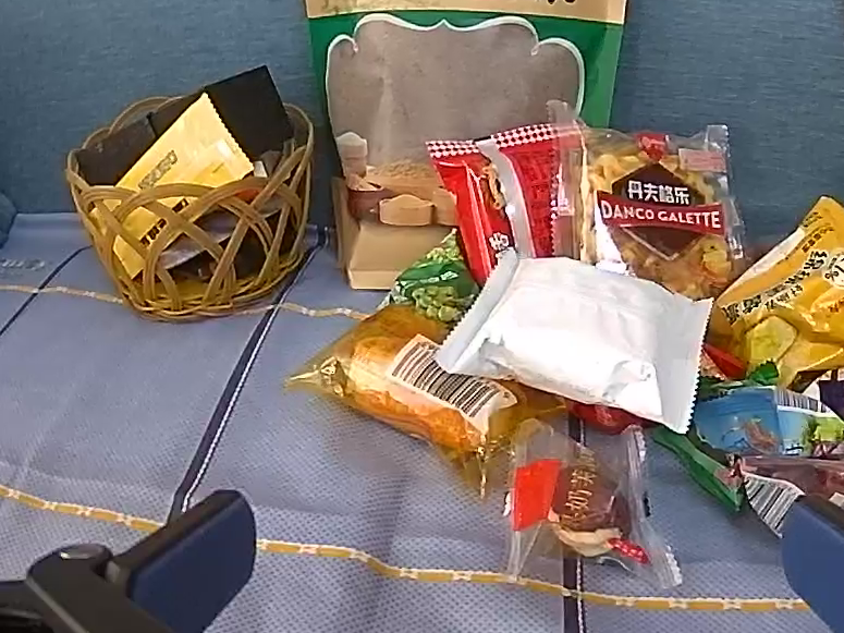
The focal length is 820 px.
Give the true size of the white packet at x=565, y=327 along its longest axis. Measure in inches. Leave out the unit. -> 3.7
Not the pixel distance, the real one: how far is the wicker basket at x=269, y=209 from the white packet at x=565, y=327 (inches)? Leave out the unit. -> 7.2
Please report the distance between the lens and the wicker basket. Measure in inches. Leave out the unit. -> 15.8
